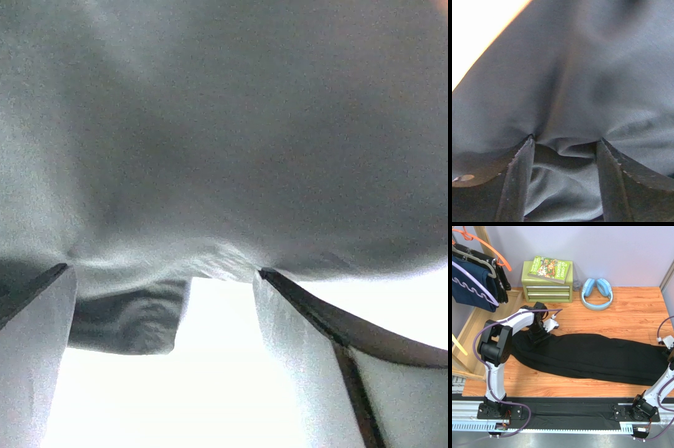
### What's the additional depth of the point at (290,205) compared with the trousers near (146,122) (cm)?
3.0 cm.

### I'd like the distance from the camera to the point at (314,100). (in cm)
9.6 cm.

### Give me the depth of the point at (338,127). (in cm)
10.4 cm.

